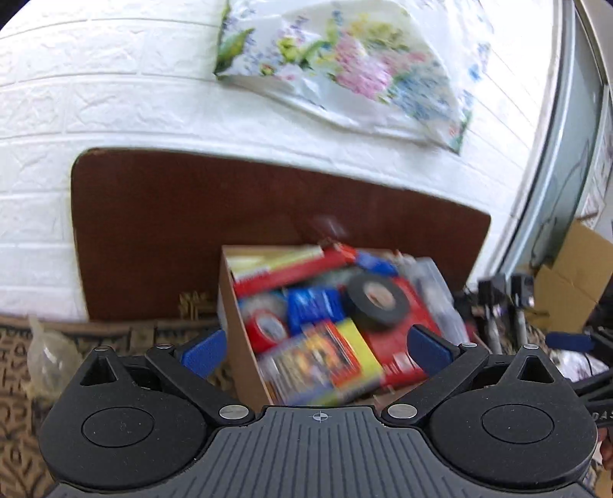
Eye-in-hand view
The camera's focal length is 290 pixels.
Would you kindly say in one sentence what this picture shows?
The picture shows a gripper in front of an open box full of assorted packaged items, with a white wall behind it.
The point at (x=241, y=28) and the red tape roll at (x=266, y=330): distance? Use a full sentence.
In the real scene, the point at (x=241, y=28) and the red tape roll at (x=266, y=330) are separated by 33.2 centimeters, point to point.
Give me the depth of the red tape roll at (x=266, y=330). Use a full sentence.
Judging by eye, the red tape roll at (x=266, y=330) is 28.4 centimeters from the camera.
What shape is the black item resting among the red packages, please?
Round, like a ring
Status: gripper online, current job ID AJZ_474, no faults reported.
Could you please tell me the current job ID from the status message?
AJZ_474
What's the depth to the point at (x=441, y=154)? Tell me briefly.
The depth of the point at (x=441, y=154) is 52.5 centimeters.
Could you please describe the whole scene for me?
An open cardboard box packed with colorful items sits in front of a dark brown panel and a white brick wall. A floral-patterned sheet hangs on the wall above, and a patterned surface is visible at the left. The dark gripper fingers with blue parts reach in from the bottom of the view.
